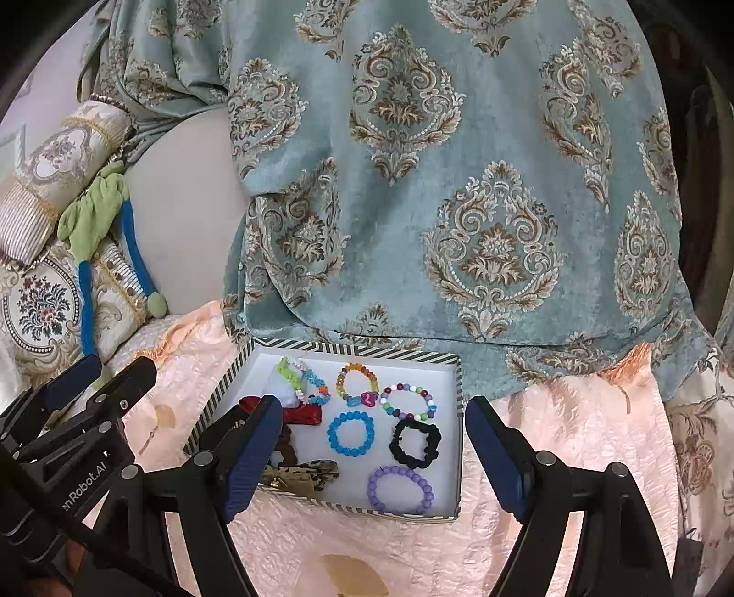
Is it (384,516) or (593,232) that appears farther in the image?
(593,232)

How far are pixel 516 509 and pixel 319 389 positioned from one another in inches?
13.66

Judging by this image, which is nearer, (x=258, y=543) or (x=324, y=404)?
(x=258, y=543)

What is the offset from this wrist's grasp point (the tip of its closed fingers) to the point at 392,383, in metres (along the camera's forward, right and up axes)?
(0.260, 0.031, -0.044)

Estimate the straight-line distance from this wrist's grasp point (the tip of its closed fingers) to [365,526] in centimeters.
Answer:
20.2

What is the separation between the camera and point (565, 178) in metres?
0.276

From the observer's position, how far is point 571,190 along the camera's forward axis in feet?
0.909

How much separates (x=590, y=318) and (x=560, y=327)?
5.4cm

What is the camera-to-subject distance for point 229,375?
38.2cm

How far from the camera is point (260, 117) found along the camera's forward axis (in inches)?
14.06

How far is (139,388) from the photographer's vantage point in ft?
0.361

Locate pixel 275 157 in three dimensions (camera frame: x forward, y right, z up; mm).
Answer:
(378, -151, 270)

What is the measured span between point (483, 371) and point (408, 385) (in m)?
0.115

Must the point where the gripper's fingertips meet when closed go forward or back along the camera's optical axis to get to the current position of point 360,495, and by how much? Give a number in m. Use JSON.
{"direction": "forward", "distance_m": 0.137}

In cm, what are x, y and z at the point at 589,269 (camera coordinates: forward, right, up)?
(31.0, 31.5, 8.1)

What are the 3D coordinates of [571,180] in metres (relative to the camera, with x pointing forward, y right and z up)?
(0.270, 0.270, 0.195)

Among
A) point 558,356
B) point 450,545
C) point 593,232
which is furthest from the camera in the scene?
point 558,356

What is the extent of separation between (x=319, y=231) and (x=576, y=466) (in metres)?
0.512

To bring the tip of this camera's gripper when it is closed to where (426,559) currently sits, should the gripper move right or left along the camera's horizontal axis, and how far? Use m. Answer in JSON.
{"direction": "right", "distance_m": 0.054}

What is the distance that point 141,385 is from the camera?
113mm

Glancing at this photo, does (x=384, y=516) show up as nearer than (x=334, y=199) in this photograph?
Yes

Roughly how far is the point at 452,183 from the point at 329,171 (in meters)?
0.201

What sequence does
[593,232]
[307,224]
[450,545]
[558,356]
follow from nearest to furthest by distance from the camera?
[450,545] → [593,232] → [558,356] → [307,224]

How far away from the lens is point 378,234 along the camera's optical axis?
40.8cm

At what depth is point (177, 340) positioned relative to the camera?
0.502m

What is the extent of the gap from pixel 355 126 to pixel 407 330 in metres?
0.309

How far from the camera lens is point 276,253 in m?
0.421
